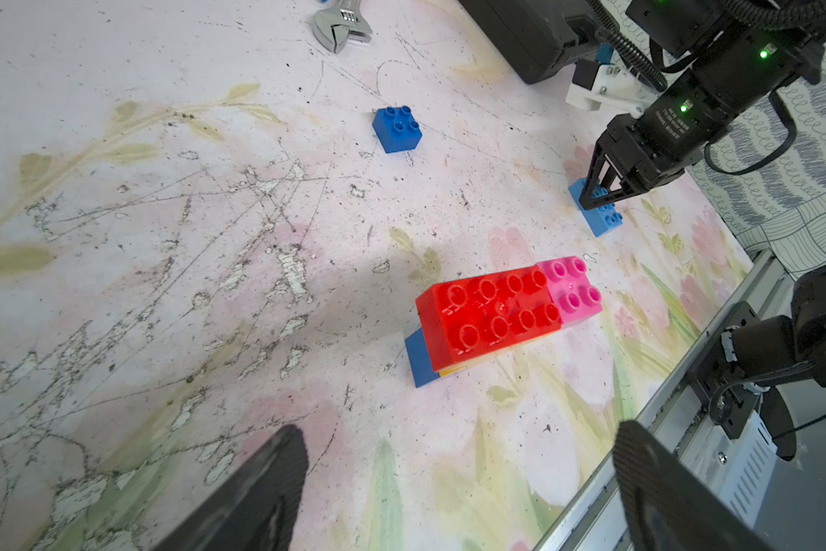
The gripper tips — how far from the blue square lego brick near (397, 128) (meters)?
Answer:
0.264 m
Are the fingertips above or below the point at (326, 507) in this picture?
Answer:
above
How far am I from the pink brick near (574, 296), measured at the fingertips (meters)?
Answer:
0.109 m
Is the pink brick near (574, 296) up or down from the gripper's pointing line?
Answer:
down
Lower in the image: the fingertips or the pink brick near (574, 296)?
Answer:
the fingertips
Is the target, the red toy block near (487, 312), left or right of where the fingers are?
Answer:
right
